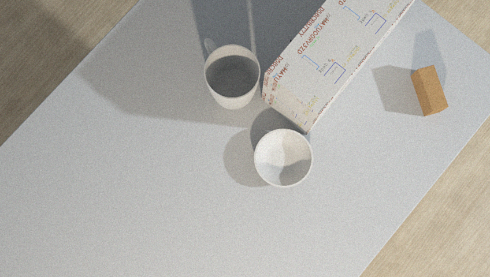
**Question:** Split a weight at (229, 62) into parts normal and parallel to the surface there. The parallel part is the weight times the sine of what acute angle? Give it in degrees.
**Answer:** 85

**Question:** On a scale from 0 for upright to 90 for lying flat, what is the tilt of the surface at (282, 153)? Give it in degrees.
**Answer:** 90

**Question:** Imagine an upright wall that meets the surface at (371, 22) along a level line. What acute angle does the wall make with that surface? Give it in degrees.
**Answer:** 90

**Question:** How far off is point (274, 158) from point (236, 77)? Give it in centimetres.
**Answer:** 15.2

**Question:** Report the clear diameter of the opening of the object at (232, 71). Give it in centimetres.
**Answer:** 8.0

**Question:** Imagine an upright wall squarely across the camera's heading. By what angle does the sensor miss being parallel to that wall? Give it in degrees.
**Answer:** 80

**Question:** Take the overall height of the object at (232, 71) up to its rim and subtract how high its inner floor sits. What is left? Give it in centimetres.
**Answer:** 9.9

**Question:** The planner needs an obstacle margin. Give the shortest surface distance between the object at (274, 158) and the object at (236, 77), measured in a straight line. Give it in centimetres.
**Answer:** 6.0

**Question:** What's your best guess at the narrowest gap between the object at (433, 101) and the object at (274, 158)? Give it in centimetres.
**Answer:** 19.9

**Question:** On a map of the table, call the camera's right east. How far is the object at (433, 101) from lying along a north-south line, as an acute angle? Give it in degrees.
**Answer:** 17

